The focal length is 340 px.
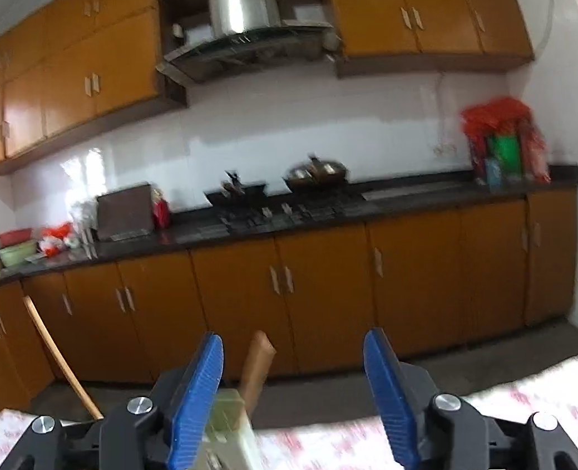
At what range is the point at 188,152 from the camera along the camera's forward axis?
1951mm

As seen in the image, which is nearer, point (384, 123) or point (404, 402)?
point (404, 402)

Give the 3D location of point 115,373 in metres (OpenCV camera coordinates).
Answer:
(-0.951, 0.741, 1.593)

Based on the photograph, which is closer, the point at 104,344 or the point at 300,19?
the point at 104,344

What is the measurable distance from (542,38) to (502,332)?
5.254 feet

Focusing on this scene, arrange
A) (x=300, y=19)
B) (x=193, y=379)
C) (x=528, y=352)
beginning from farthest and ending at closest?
(x=300, y=19)
(x=528, y=352)
(x=193, y=379)

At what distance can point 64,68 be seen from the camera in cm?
152.3

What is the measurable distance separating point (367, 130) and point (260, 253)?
98.8 centimetres

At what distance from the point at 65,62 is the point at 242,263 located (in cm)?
159.8

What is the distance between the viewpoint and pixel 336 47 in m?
1.590

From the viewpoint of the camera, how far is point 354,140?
188.6cm

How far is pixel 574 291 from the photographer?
1.376 meters

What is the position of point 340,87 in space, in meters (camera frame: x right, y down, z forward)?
(0.294, -0.854, 1.843)

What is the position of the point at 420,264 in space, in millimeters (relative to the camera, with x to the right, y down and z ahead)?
(565, 122, 1404)

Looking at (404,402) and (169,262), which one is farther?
(169,262)

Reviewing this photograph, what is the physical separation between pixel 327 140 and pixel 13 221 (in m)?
2.431

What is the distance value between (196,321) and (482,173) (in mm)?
1714

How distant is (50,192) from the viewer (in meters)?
2.057

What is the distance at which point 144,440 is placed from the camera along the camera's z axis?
0.067m

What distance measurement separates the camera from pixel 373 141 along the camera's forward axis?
6.170ft

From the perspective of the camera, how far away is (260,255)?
143.6 cm

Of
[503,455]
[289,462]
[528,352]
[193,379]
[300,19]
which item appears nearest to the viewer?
[503,455]

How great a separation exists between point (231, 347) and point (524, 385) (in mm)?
1323
